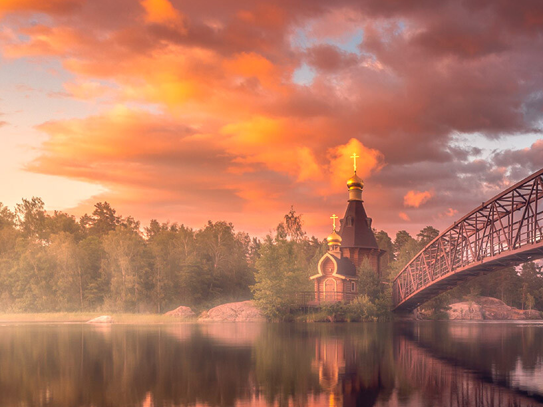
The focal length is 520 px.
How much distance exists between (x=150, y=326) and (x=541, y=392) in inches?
2338

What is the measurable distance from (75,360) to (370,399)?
63.1ft

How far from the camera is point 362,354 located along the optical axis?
30.8 metres

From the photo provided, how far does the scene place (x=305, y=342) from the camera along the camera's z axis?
40.7 m

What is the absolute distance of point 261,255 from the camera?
268ft

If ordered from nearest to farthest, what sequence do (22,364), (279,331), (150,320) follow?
(22,364) → (279,331) → (150,320)

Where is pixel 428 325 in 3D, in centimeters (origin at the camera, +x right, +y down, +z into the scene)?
(2240, 1743, 7088)

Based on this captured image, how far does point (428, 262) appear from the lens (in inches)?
2668

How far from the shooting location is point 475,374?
21482mm

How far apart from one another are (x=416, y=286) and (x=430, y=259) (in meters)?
6.73

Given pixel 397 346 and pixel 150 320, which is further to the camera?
pixel 150 320

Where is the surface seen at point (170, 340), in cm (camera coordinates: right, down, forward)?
(-751, 1115, 4506)

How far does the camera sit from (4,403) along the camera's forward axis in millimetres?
18955

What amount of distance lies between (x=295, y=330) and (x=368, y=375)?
37.6m

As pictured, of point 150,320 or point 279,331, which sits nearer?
point 279,331

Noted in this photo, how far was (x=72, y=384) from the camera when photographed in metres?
22.3

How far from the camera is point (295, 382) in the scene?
20.9 meters

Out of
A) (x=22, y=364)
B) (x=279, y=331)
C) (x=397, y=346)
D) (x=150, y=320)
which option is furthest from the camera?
(x=150, y=320)

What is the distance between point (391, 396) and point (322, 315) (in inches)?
2472

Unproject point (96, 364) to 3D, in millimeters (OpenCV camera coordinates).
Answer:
(-8213, 8179, 28951)

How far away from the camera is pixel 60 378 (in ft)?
79.6

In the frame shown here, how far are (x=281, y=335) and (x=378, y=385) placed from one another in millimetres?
31072
